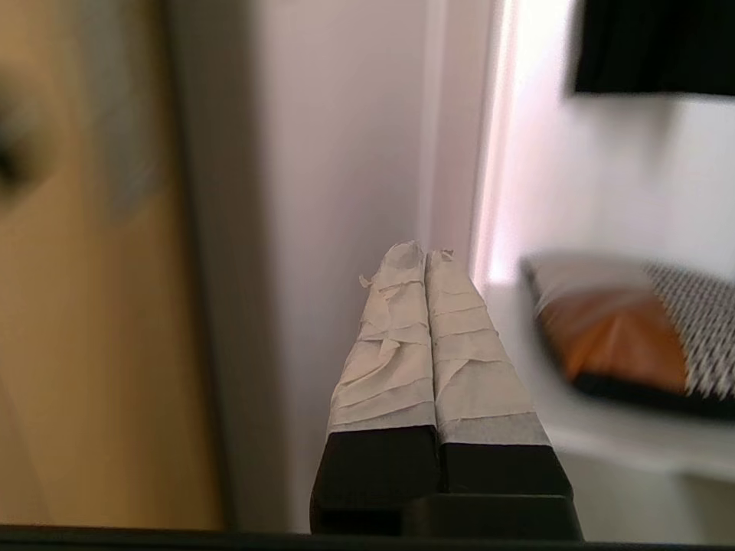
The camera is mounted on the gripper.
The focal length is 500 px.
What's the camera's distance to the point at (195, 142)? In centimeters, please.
Roughly 44.4 centimeters from the viewpoint.

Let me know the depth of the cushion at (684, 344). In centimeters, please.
64.1 centimeters or so.

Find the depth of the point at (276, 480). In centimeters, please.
58.4 centimeters, roughly.

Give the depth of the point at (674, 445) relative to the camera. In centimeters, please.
Around 63.2 centimeters.

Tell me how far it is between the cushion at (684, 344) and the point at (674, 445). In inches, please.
Approximately 5.1 inches.

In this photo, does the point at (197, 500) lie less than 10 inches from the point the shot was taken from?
no

